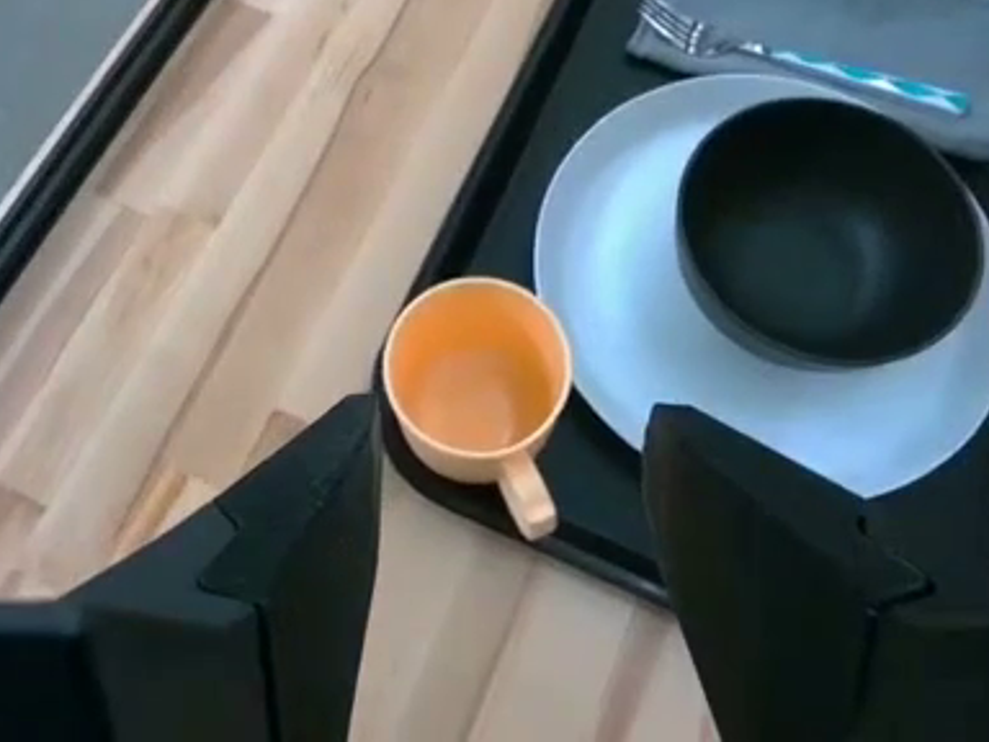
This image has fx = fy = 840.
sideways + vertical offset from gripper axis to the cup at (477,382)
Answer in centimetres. right 1.1 centimetres, down 14.9 centimetres
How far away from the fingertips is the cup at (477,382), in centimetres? around 34.6 centimetres
